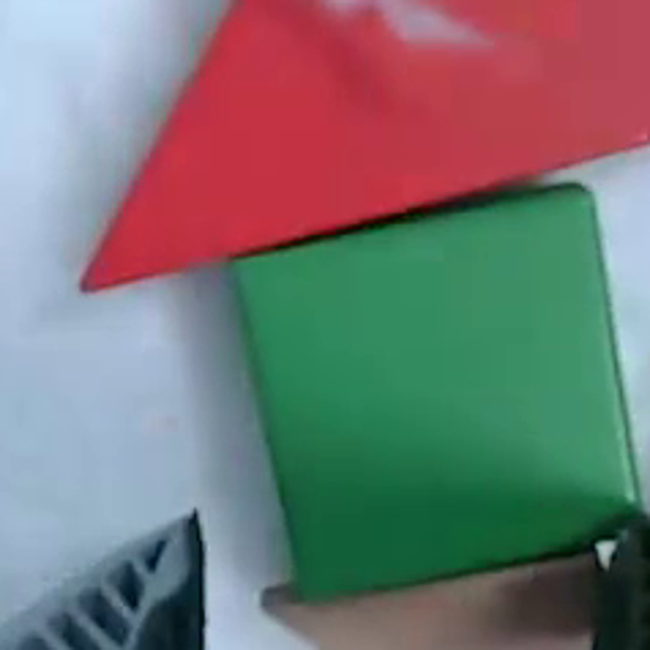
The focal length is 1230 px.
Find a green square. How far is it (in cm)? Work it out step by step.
Pixel: (438, 386)
Endpoints: (407, 216), (477, 572)
Apparent size = √((477 − 407)² + (572 − 216)²) = 363 px
Physical size ≈ 3.5 cm
Distance = focal length × physical size / apparent size = 1230 × 3.5 / 363 = 11.9 cm
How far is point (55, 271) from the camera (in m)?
0.123
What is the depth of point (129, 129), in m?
0.121
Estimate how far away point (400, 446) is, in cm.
11.9
